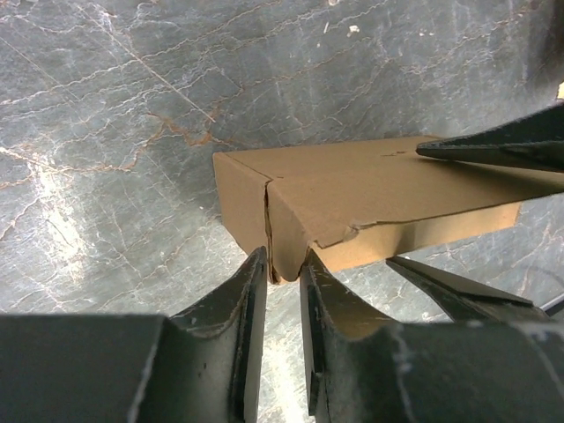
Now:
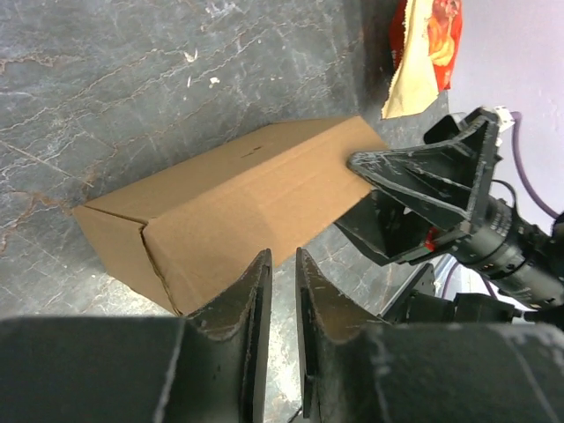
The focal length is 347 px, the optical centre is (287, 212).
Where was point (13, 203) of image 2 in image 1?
[147, 124]
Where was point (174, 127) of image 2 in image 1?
[302, 74]
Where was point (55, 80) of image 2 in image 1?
[199, 13]
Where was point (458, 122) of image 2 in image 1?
out of view
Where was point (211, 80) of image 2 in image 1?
[351, 28]
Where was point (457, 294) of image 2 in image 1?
out of view
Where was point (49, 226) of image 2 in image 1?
[172, 152]
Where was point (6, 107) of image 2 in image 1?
[155, 34]
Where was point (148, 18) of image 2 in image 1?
out of view
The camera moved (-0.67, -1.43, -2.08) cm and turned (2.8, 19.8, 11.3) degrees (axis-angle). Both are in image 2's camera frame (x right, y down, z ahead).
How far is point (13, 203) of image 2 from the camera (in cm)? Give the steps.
Same point in image 1: (147, 124)
Lens distortion: small
Corrected for the turn = (147, 124) rotated by (-2.8, -19.8, -11.3) degrees = (-38, 172)
Shift in x = -38 - 13 = -51 px
Pixels from centre = -38 - 287 = -325 px
Depth = (focal length * move right - pixels from centre * move ahead) / shift = (347 * (-0.67) - (-325) * (-2.08)) / (-51) = (-232.49 - 676) / (-51) = -908.49 / (-51) = 17.8 cm
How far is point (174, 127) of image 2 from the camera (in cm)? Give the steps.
Same point in image 1: (302, 74)
Lens distortion: small
Corrected for the turn = (302, 74) rotated by (-2.8, -19.8, -11.3) degrees = (153, 98)
Shift in y = 98 - 127 = -29 px
Pixels from centre = 98 - 212 = -114 px
Depth = (focal length * move down - pixels from centre * move ahead) / shift = (347 * (-1.43) - (-114) * (-2.08)) / (-29) = (-496.21 - 237.12) / (-29) = -733.33 / (-29) = 25.3 cm
